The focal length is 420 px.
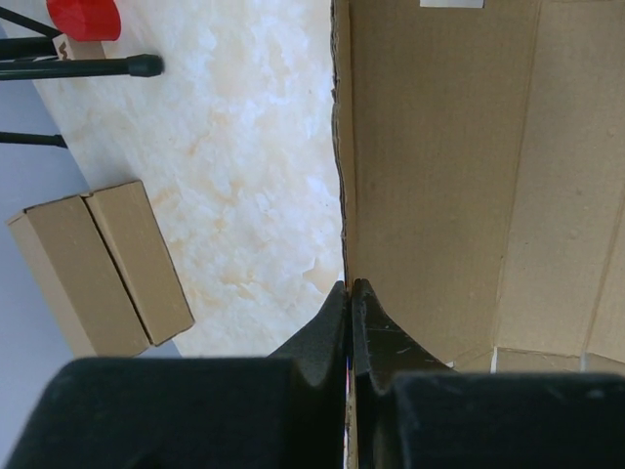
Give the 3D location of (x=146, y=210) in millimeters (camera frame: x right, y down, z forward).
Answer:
(-180, -26, 483)

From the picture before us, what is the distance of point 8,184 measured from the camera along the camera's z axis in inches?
22.07

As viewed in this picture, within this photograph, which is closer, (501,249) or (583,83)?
(583,83)

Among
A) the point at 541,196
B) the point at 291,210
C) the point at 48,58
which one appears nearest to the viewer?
the point at 541,196

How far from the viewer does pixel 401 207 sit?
171 mm

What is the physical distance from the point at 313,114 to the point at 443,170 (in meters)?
0.140

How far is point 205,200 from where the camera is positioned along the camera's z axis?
1.354 ft

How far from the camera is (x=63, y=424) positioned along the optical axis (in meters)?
0.033

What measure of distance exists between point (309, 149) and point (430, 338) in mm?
164

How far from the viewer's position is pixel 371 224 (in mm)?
169

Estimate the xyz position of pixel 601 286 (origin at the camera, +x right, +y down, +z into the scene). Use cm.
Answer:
(14.2, 2.6, 19.4)

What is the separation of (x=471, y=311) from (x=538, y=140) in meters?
0.088

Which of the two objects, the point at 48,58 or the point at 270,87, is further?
the point at 48,58

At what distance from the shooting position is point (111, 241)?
18.14 inches

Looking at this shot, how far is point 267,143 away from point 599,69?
0.742 ft

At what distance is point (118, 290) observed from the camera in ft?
1.538

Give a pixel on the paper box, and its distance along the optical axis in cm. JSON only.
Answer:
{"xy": [538, 176], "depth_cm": 19.0}

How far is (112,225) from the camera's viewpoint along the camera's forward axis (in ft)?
1.509
